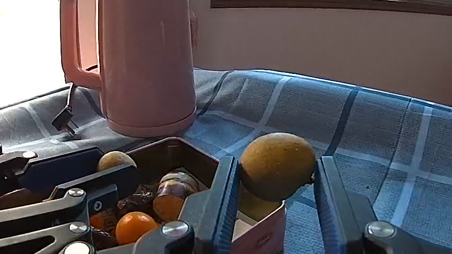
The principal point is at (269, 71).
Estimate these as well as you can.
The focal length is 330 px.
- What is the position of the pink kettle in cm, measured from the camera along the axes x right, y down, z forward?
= (-16.6, -0.6, 39.7)
